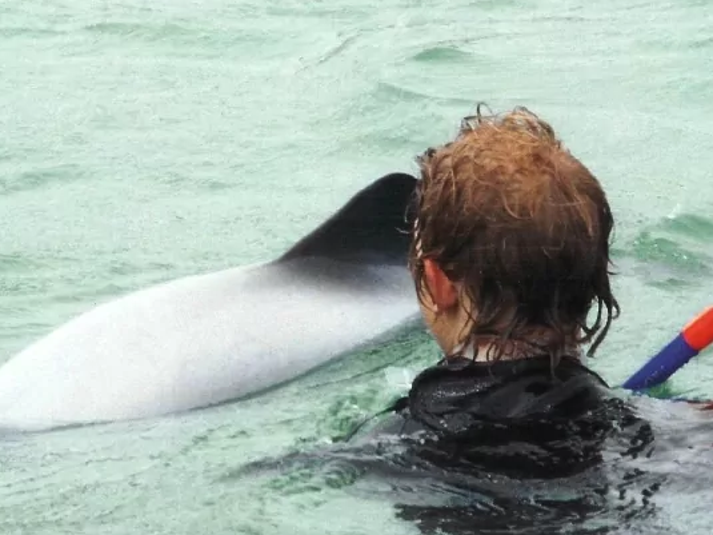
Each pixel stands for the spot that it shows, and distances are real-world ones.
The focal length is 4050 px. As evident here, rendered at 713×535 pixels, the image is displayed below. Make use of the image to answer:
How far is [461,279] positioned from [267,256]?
6.38 metres

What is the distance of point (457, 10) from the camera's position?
23430mm

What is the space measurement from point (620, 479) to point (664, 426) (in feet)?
1.36

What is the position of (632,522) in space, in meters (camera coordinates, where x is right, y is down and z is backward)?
(0.65, 0.60, -9.62)

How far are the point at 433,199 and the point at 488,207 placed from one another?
0.24 m

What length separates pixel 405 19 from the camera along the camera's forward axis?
23.2 m

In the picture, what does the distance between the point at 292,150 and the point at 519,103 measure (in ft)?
5.12

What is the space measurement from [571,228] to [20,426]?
2951 mm

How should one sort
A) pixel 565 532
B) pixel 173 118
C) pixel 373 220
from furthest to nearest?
pixel 173 118 → pixel 373 220 → pixel 565 532

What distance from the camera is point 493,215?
9.48 meters

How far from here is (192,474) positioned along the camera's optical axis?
11.0m

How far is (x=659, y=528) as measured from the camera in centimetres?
960

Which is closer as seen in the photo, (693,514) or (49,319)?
(693,514)

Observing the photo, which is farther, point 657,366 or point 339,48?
point 339,48

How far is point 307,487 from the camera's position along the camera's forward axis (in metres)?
10.2

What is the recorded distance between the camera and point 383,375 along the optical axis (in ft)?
41.5

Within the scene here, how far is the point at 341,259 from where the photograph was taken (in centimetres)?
1334

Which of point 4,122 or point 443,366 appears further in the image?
point 4,122

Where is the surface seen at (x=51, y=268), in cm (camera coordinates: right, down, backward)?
(-120, 1, -1592)

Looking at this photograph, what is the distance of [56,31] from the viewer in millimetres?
23116

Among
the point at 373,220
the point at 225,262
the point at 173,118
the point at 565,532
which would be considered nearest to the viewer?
the point at 565,532

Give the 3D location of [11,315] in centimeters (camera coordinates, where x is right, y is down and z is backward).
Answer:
(-128, 18, -1498)

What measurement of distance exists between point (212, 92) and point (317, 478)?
10631mm
